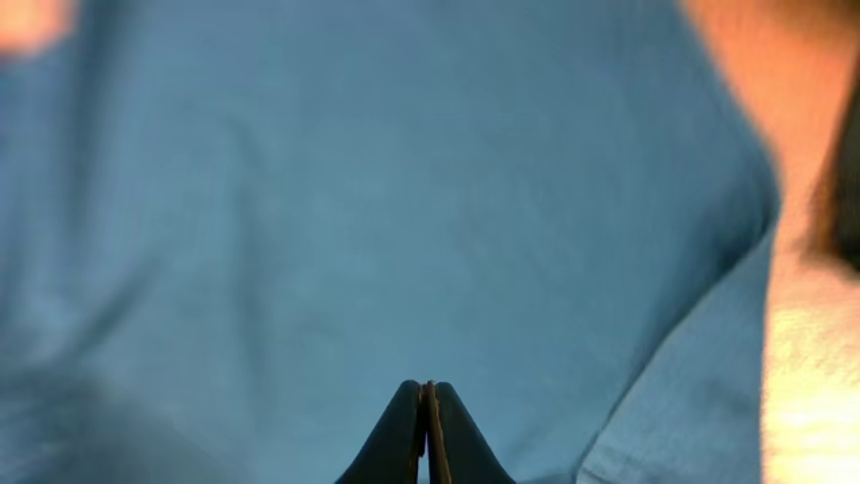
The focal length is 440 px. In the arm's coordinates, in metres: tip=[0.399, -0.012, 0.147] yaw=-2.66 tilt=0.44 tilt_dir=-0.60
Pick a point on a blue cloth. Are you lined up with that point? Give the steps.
Blue cloth: pixel (347, 195)
Spot straight below the gripper: (487, 289)
Gap right in the picture ≈ -0.088 m
Gap up in the picture ≈ 0.055 m
Picture right, in the arm's axes = (cos(yaw), sin(yaw)) = (cos(-2.66), sin(-2.66)) = (-0.886, -0.463)
Picture up, in the arm's axes = (-sin(yaw), cos(yaw)) = (0.463, -0.886)
Move = gap right × picture right + gap up × picture up = -0.088 × (-0.886, -0.463) + 0.055 × (0.463, -0.886) = (0.103, -0.008) m
Target = tip + move = (0.399, -0.012) + (0.103, -0.008) = (0.502, -0.020) m
Length of the move = √(0.103² + (-0.008)²) = 0.103 m
Lined up (within 0.02 m)? 0.103 ≥ 0.02, so no
